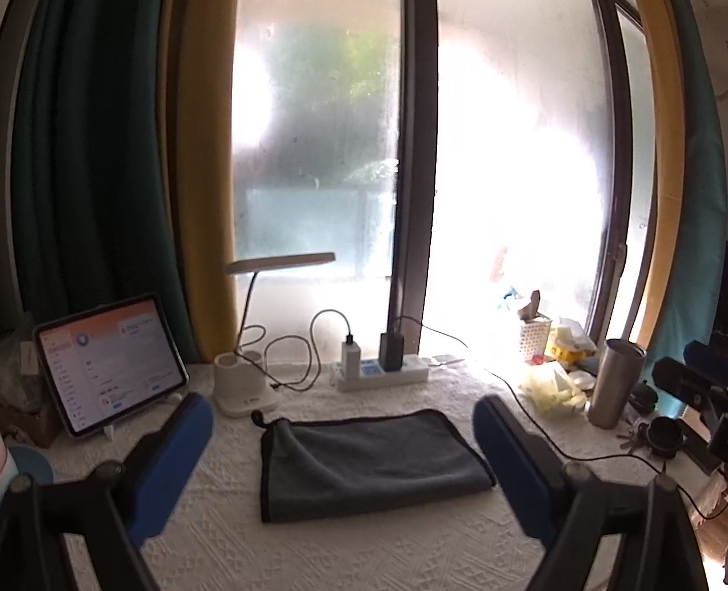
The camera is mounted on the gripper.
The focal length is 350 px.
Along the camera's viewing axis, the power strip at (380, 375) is 0.64 m out.
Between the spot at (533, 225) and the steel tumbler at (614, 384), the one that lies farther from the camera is the spot at (533, 225).
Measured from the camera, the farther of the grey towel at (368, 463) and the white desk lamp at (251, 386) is the white desk lamp.
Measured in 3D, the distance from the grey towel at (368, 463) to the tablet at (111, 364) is 0.42 m.
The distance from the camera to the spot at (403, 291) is 0.81 m.
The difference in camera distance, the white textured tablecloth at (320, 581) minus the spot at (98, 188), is -0.20 m.
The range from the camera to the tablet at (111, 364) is 0.44 m.
